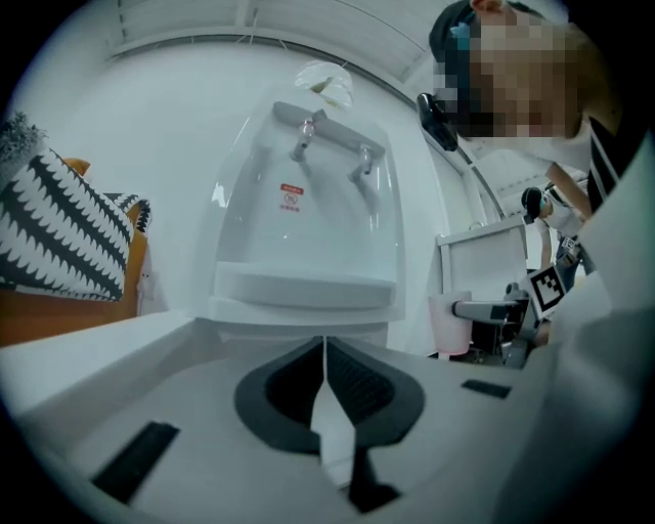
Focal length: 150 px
Out of point (x=333, y=282) and point (x=332, y=187), which is closer in?
point (x=333, y=282)
Order point (x=223, y=237) and point (x=266, y=144) by distance to the camera: which is closest?
point (x=223, y=237)
I need to know if point (x=249, y=189) is closer than 430mm to the camera. True or false?
true
Guess how far point (x=466, y=253) is from the lens. Measure in mm. Just the number.
702
Estimate the real-world distance between point (x=333, y=282) and point (x=266, y=144). Measure in mm. Just the number.
232
Let me know whether point (x=320, y=258) is farther from the camera than 500mm. True or false?
false
